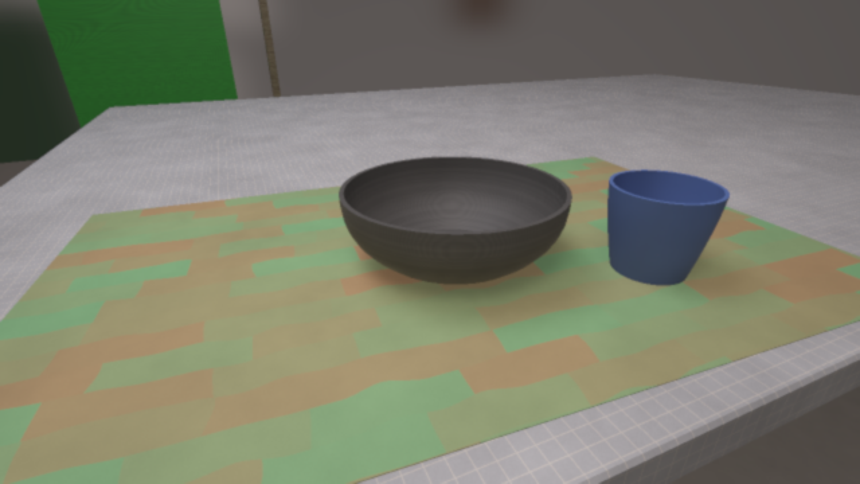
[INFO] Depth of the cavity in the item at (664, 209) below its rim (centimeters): 5.2
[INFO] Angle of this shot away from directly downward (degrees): 64
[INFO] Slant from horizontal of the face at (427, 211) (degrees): 40
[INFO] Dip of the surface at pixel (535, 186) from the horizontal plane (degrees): 81
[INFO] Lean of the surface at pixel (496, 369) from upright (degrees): 90
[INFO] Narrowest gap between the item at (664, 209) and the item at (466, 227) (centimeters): 2.5
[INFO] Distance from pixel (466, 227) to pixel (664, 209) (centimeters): 15.1
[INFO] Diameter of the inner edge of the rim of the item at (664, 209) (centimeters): 6.5
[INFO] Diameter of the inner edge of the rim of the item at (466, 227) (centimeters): 15.1
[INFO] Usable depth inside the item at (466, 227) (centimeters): 5.2
